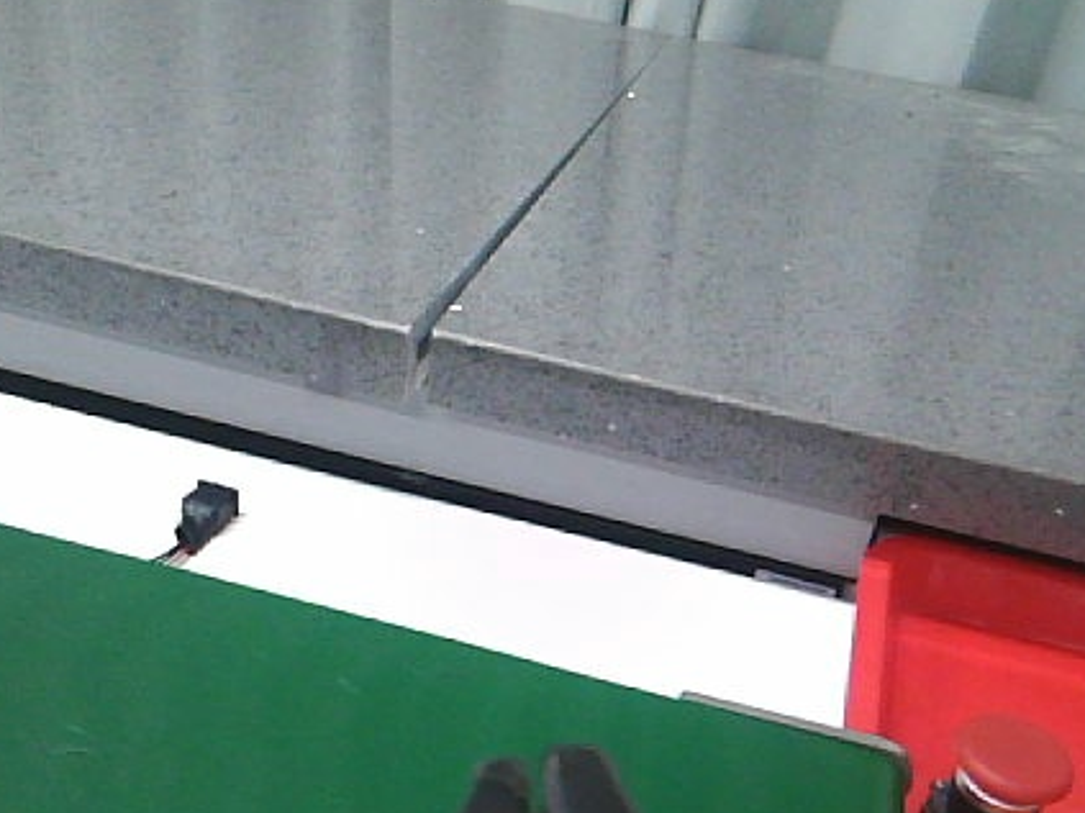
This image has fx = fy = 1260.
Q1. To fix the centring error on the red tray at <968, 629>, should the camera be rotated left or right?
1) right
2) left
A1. 1) right

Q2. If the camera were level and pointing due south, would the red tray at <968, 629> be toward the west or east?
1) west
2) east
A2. 1) west

